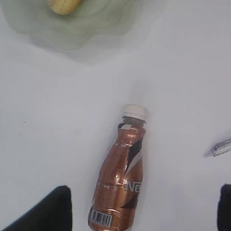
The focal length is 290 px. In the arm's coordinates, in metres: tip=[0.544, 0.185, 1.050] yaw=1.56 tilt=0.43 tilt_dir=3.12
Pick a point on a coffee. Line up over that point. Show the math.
Coffee: pixel (121, 181)
Where the gripper would land: (141, 168)
Error right in the image ≈ -0.024 m
Error up in the image ≈ -0.015 m
Image right, in the arm's axes = (cos(yaw), sin(yaw)) = (cos(1.56), sin(1.56)) = (0.011, 1.000)
Image up, in the arm's axes = (-sin(yaw), cos(yaw)) = (-1.000, 0.011)
Move = error right · image right + error up · image up = -0.024 · (0.011, 1.000) + (-0.015) · (-1.000, 0.011) = (0.015, -0.024) m
Target = tip + move = (0.544, 0.185) + (0.015, -0.024) = (0.559, 0.161) m
Length of the move = √(0.015² + (-0.024)²) = 0.028 m
Lined up before the move (within 0.02 m)? 0.028 ≥ 0.02, so no
